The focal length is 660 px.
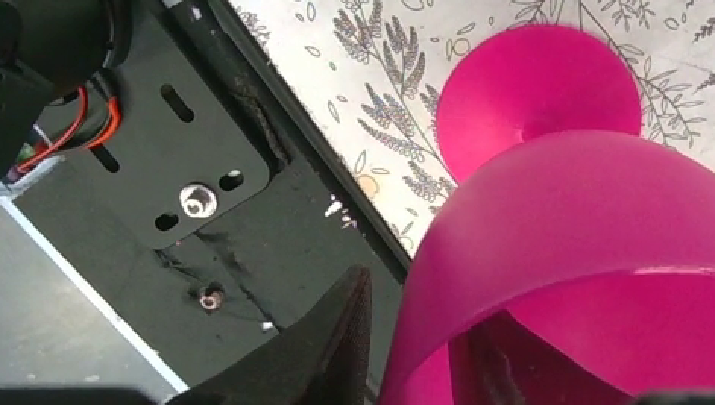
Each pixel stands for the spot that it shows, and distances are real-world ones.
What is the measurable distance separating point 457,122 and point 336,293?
131 mm

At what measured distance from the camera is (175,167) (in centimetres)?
26.4

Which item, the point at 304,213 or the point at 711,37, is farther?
the point at 304,213

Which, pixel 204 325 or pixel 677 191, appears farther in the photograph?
pixel 204 325

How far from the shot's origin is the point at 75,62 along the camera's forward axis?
0.710 feet

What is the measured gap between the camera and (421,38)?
0.23 m

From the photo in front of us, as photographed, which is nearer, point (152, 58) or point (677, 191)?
point (677, 191)

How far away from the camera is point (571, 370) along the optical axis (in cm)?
8.4

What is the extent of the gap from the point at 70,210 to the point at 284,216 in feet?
0.30

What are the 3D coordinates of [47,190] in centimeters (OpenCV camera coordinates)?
(-12.9, -0.5, 28.5)

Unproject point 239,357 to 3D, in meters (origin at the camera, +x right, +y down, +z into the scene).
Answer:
(-0.054, 0.071, 0.307)

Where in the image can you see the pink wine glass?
(614,267)

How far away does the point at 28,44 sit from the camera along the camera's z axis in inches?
7.54

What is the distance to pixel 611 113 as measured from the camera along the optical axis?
0.745 feet

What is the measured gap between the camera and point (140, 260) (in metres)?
0.29

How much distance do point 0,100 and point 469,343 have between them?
0.12 metres

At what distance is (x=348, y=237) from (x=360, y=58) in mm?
75

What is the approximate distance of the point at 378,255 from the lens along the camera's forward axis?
275 mm
